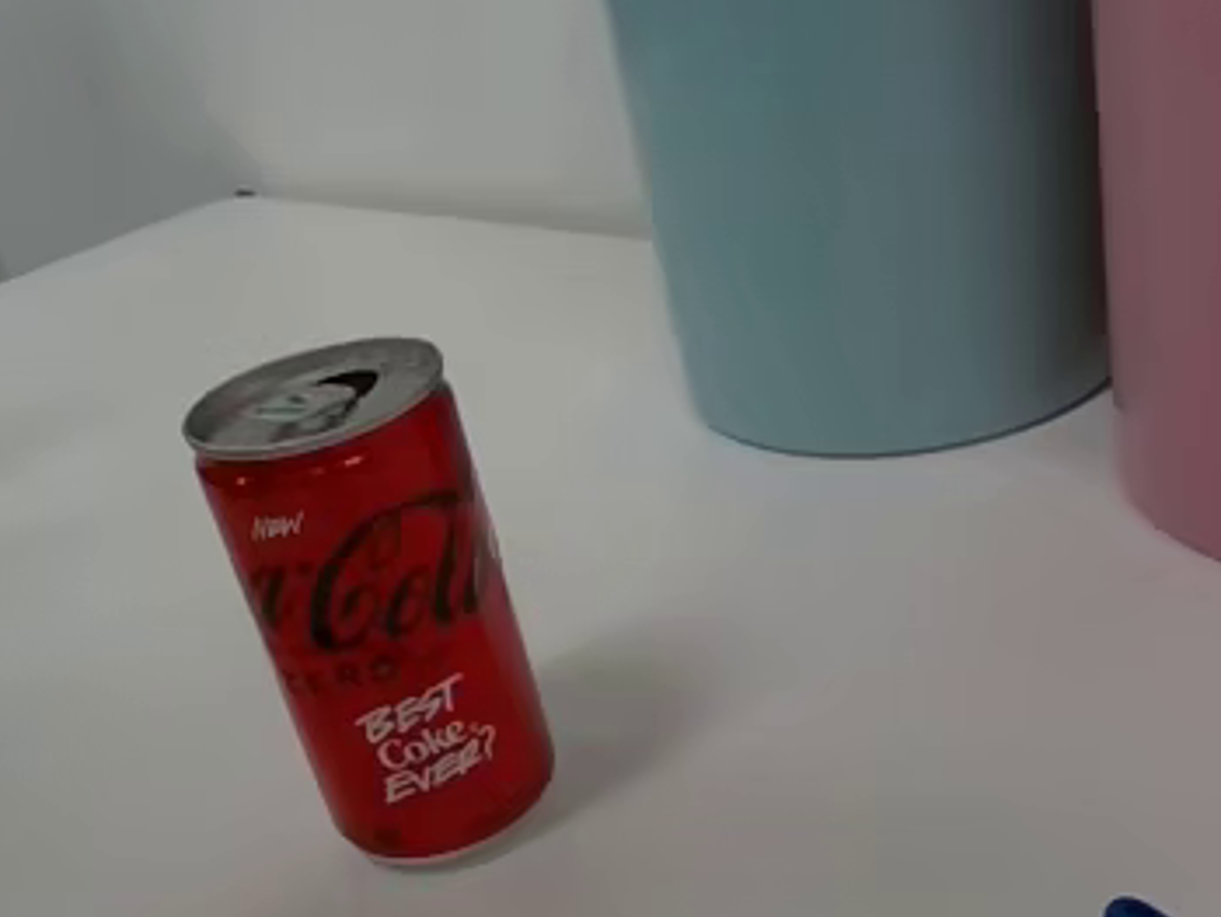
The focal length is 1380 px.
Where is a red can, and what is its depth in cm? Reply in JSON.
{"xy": [354, 514], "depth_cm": 25.4}
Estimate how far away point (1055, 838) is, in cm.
26.6
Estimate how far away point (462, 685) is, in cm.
27.8
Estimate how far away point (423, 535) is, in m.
0.262
